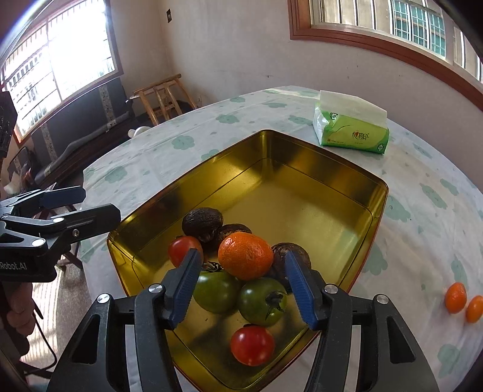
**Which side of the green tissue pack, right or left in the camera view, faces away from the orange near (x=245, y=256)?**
right

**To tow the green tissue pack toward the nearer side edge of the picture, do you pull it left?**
no

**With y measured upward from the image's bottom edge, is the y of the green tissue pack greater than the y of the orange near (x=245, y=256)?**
yes

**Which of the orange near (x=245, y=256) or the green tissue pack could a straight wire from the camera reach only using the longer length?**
the green tissue pack

